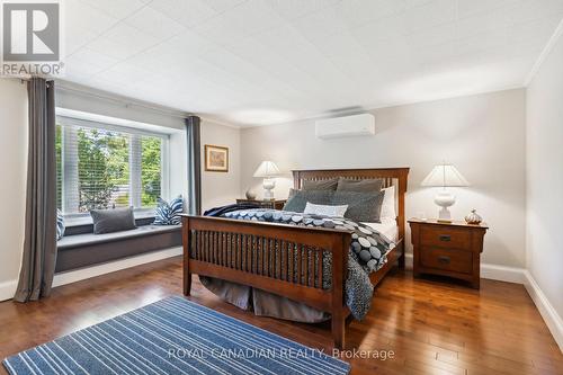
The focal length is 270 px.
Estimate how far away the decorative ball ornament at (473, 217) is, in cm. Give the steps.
Opposite edges: (464, 219), (482, 219)
Real size: about 19.5 cm
Size in the image = 482 - 464 = 18 px
Distance from the camera = focal length * real size / size in the image = 270 * 19.5 / 18 = 292.5 cm
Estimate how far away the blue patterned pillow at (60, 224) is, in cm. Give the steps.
Opposite edges: (58, 208), (58, 240)
Real size: about 37.5 cm
Size in the image = 240 - 208 = 32 px
Distance from the camera = focal length * real size / size in the image = 270 * 37.5 / 32 = 316.4 cm
